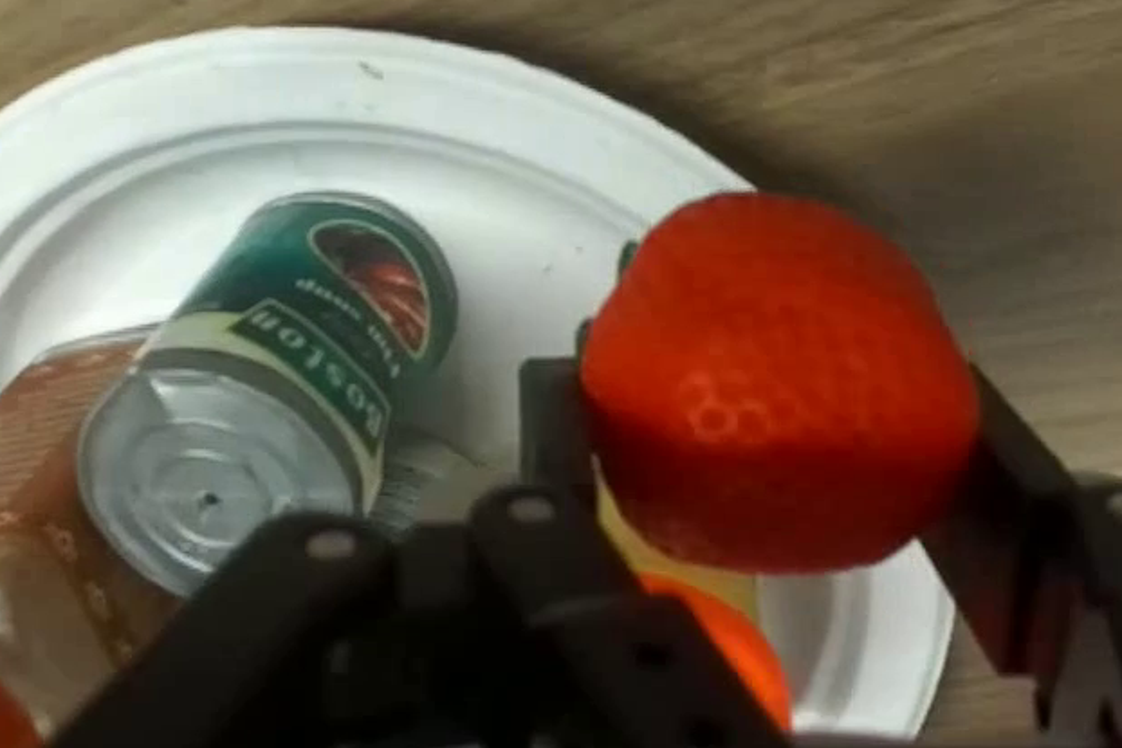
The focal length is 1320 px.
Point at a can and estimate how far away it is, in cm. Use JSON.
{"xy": [239, 428], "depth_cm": 19.0}
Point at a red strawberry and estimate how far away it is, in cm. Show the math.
Position in the image: (774, 377)
Endpoints: (581, 382), (971, 382)
Size in pixels = 971 − 581 = 390 px
Real size ≈ 4.3 cm
Distance = focal length × real size ÷ size in pixels = 1320 × 4.3 ÷ 390 = 14.6 cm
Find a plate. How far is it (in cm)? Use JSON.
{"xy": [78, 211], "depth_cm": 24.2}
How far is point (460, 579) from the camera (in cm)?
12.2
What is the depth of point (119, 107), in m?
0.222
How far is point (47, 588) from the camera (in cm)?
19.4
